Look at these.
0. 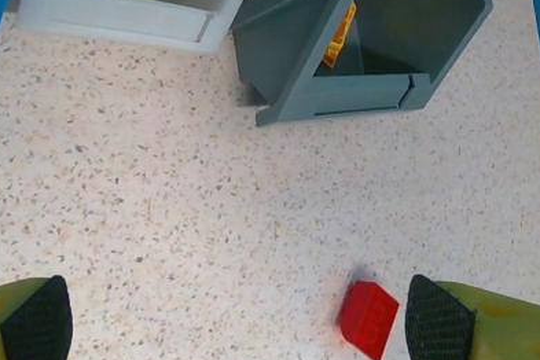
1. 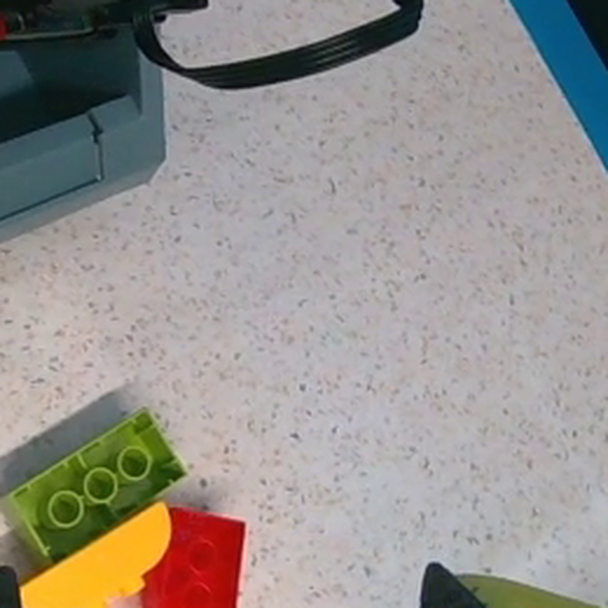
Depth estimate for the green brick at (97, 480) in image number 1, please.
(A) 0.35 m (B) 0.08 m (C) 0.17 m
(A)

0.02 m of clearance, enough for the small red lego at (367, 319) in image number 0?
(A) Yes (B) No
(B)

